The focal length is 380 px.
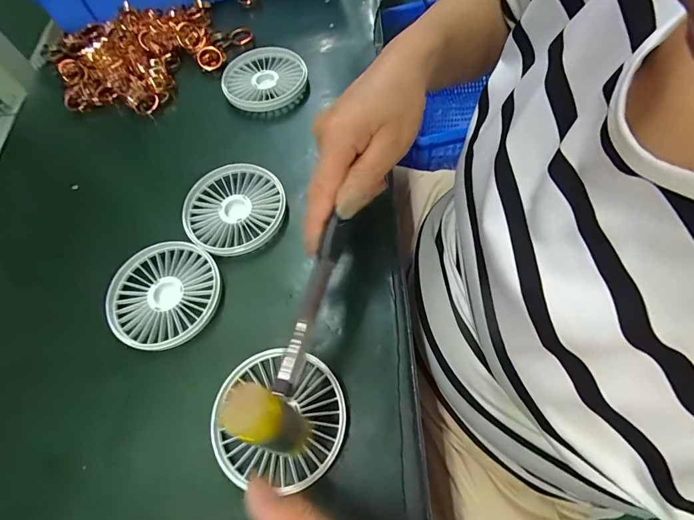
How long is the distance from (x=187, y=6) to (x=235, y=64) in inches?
5.47

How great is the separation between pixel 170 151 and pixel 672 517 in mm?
489

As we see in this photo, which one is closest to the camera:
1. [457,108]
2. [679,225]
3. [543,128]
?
[679,225]

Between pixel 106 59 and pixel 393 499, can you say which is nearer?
pixel 393 499

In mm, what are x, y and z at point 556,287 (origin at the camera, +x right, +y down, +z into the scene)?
(111, 15, 203)

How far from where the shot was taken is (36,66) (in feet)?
1.452

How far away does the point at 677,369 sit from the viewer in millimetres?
160

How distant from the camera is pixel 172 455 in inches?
10.47

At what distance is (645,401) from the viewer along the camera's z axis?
17.5 centimetres

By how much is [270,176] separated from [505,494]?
379 mm

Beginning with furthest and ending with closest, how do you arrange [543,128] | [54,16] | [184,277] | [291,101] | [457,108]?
[54,16], [291,101], [457,108], [184,277], [543,128]

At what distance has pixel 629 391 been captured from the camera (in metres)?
0.179

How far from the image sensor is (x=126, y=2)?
1.461ft

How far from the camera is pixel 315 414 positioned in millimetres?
261

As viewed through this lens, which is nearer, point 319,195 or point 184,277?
point 319,195

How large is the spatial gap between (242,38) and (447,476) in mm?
526

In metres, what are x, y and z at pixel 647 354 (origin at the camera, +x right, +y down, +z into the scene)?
(0.131, 0.041, 0.167)

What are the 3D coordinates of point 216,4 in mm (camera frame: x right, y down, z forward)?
(-160, -314, 472)

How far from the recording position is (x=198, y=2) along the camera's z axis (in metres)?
0.464

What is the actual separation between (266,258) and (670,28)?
0.280m

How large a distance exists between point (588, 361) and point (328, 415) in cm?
15.9

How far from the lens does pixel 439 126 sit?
352 millimetres

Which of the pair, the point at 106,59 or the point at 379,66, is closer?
the point at 379,66
